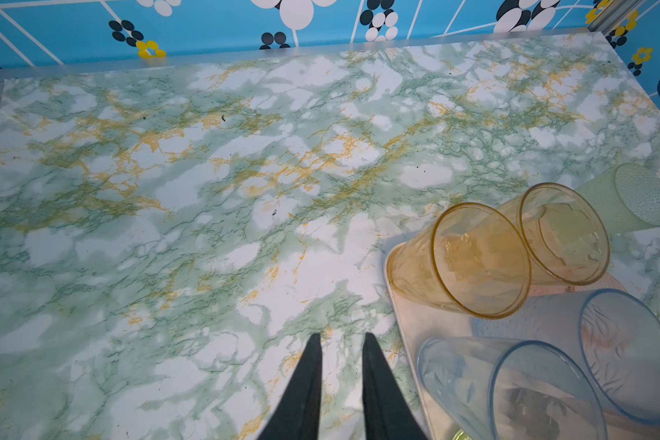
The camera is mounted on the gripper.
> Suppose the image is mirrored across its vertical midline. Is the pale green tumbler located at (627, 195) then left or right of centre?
Left.
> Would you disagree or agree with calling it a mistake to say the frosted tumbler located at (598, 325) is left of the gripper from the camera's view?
Agree.
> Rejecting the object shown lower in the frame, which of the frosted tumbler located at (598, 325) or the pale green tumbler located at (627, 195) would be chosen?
The pale green tumbler.
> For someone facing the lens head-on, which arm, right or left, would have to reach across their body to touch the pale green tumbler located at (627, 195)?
Right.
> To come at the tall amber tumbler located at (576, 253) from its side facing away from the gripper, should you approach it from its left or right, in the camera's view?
Right.
